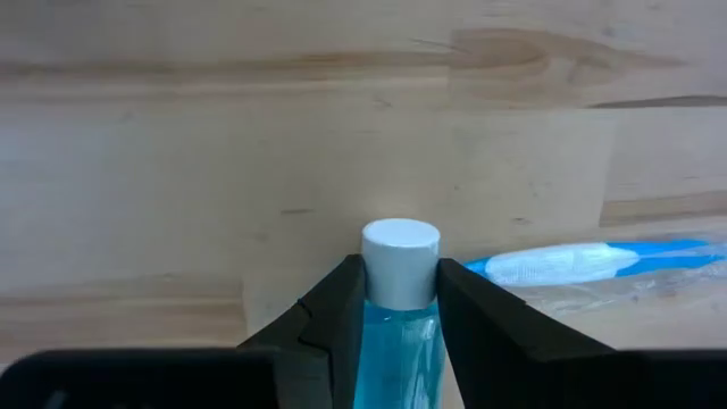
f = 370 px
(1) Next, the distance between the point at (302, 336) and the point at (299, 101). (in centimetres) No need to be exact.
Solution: 6 centimetres
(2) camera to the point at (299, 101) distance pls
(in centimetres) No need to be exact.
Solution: 10 centimetres
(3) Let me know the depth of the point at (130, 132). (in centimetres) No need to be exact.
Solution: 9 centimetres
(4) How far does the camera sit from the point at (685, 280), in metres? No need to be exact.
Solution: 0.15 metres
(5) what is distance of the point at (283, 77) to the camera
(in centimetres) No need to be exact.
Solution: 10 centimetres
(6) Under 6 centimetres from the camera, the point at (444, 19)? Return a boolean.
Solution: False
